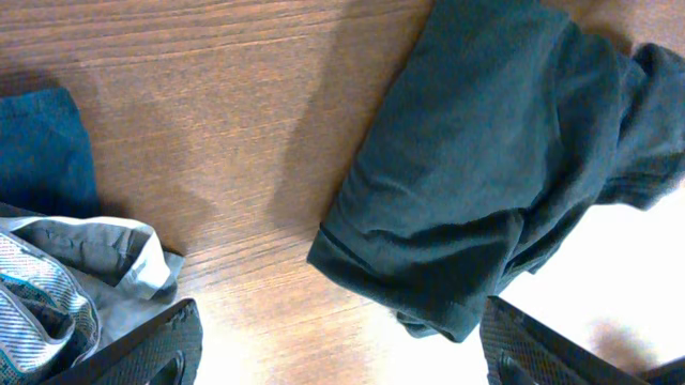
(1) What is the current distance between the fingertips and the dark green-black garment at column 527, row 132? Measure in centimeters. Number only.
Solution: 21.4
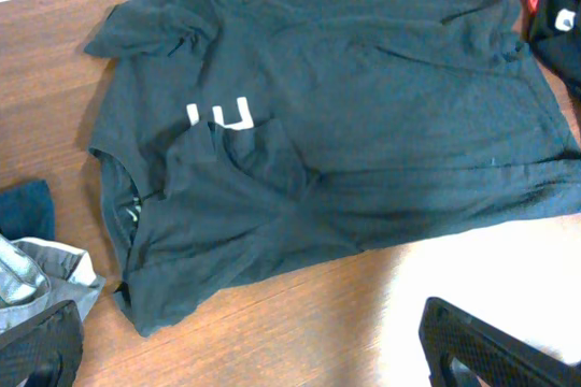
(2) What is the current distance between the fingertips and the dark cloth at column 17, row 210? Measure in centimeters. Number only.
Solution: 38.9
